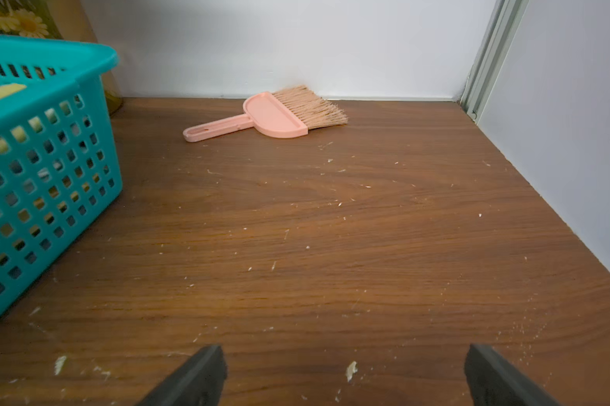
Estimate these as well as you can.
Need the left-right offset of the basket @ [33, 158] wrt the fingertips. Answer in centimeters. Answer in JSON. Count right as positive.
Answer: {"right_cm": -18.6}
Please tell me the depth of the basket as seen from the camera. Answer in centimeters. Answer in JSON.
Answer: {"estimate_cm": 16.4}
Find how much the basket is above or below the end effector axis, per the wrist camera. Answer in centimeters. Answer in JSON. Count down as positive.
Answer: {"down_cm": -4.2}
